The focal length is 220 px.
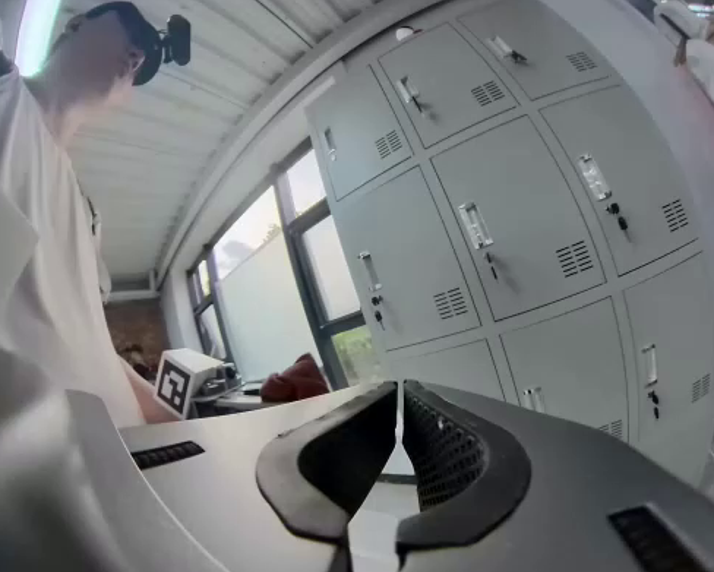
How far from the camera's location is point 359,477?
0.254 feet

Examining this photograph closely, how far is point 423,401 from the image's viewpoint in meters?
0.08

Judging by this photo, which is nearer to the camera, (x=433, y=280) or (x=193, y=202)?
(x=433, y=280)

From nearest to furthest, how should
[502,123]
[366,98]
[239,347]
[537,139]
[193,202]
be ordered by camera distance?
[537,139]
[502,123]
[366,98]
[193,202]
[239,347]

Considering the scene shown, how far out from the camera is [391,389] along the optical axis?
0.10 metres

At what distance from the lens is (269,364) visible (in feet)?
8.55

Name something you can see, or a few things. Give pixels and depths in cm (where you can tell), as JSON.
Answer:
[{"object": "locker doors", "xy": [536, 226], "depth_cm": 34.0}, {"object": "cloth", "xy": [296, 378]}]

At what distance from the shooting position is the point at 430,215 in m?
0.47

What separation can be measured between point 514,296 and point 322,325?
177.1cm

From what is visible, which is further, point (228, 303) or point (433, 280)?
point (228, 303)

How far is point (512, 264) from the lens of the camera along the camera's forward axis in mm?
374

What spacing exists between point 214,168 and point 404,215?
2506 millimetres

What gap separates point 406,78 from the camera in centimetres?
46.6

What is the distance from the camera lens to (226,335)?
321.7 centimetres

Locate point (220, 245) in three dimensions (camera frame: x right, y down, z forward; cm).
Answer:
(-212.9, -60.7, 321.0)

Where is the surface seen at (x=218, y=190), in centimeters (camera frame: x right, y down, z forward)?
(-166.1, -108.8, 234.0)

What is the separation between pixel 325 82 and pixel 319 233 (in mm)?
1225

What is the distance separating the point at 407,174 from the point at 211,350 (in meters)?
4.34
